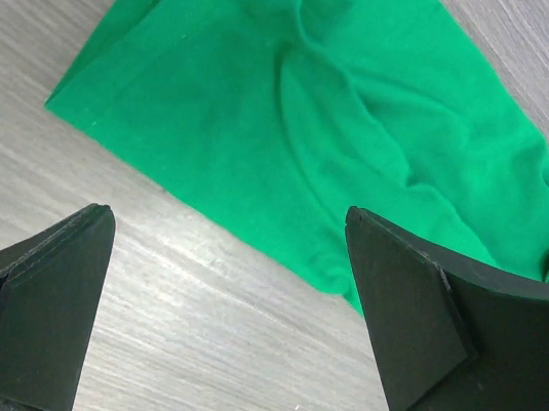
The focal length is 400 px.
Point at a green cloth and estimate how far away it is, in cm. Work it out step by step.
Pixel: (279, 72)
Opposite edges: (264, 252), (437, 1)
Span in pixels = √((437 - 264)² + (252 - 1)²) = 305 px
Actual span ≈ 18.8 cm
Depth = focal length × actual span / span in pixels = 400 × 18.8 / 305 = 24.7 cm
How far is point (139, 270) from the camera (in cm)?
23.3
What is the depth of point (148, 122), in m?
0.209
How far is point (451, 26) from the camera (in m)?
0.252
